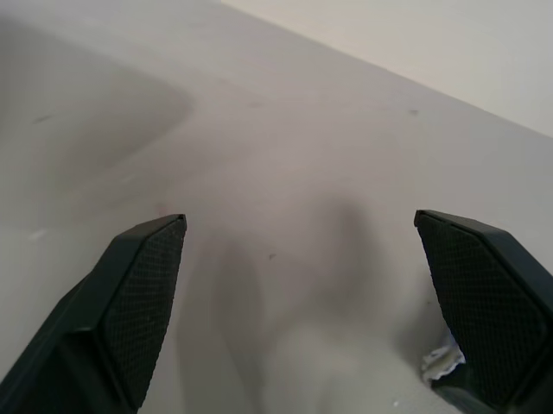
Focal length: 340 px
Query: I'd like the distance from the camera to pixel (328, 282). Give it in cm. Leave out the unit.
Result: 11.8
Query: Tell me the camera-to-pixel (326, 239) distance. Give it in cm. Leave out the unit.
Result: 12.7
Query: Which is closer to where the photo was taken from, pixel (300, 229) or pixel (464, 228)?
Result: pixel (464, 228)
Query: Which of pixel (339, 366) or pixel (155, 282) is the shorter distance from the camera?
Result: pixel (155, 282)
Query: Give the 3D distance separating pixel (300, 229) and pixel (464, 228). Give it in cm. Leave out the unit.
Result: 6.0
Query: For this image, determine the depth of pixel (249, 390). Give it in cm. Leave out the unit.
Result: 9.6
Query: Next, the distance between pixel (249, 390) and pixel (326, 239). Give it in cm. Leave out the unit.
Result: 5.7
